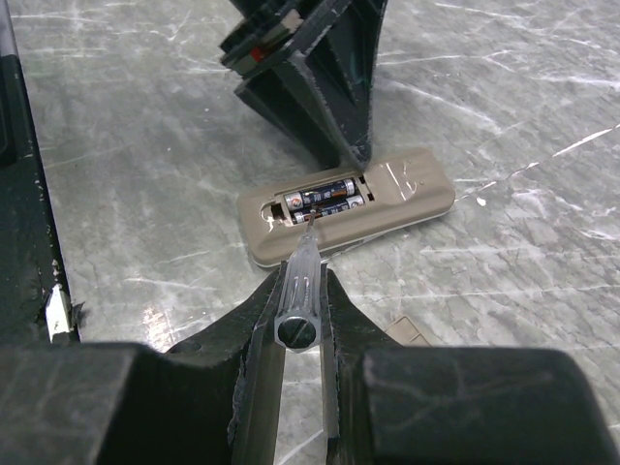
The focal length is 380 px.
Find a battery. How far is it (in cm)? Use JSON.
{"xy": [300, 199], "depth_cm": 22.5}
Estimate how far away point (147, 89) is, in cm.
29.5
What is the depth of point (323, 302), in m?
0.11
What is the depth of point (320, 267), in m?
0.14
